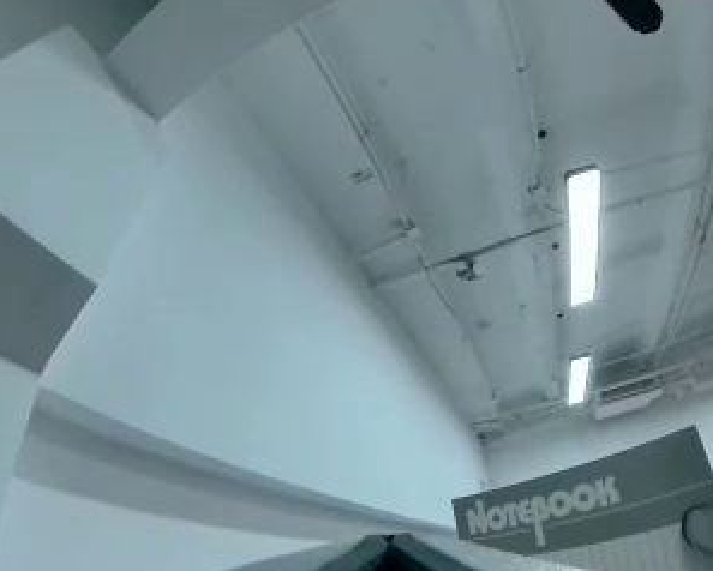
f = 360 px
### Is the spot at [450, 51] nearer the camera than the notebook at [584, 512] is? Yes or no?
No.

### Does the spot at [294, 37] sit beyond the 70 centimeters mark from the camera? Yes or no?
Yes.

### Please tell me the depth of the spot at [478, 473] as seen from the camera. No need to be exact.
Maybe 413 centimeters.

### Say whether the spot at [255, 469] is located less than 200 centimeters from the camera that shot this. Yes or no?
Yes.

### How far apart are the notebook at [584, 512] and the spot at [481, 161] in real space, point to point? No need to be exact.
They're about 239 centimeters apart.

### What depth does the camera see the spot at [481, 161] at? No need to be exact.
About 226 centimeters from the camera.

